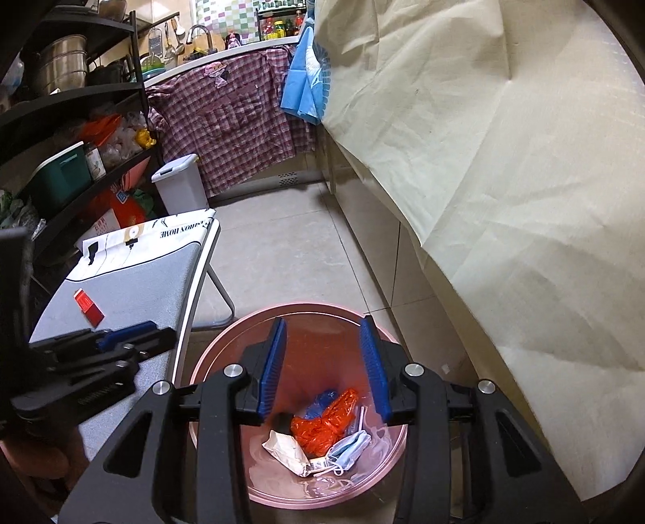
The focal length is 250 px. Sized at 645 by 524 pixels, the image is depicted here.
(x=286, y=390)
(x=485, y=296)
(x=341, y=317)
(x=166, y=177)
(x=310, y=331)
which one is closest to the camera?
(x=485, y=296)

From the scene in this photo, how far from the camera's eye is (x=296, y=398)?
0.426 m

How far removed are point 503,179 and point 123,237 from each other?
636mm

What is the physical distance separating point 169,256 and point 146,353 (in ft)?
0.952

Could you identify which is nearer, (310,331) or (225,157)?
(310,331)

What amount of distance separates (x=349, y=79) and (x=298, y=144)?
88.4 centimetres

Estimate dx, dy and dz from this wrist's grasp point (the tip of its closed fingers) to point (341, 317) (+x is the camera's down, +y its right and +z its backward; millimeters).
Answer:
(30, 23, -178)

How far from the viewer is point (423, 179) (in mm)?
130

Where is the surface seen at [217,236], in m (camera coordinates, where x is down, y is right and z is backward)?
(-0.053, -0.196, -0.433)

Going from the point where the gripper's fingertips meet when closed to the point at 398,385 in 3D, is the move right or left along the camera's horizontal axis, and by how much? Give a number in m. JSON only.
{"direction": "right", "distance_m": 0.024}

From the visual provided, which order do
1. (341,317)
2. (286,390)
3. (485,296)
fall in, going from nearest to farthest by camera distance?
1. (485,296)
2. (341,317)
3. (286,390)

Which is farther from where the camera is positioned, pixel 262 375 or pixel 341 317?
pixel 341 317

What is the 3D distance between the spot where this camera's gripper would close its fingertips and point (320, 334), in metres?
0.215

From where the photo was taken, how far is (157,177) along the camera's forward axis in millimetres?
857

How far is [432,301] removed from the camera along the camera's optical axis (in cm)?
29.7

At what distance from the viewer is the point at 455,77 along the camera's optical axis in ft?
0.306

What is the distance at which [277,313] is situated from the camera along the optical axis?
1.037 ft

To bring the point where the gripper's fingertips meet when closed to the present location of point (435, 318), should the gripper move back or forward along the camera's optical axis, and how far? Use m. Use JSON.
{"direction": "forward", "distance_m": 0.164}

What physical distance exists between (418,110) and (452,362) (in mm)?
273

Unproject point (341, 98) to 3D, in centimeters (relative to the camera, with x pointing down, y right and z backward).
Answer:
(-25.2, 2.9, -31.6)

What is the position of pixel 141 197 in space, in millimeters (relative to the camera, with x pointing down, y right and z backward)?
(-323, -868, -926)

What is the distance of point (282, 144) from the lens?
108.2 centimetres

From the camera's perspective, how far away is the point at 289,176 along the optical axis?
1.288 meters

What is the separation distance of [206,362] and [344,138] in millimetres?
353

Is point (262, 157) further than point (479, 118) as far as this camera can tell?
Yes

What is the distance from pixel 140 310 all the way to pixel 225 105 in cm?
106.7

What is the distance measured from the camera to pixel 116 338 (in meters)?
0.136
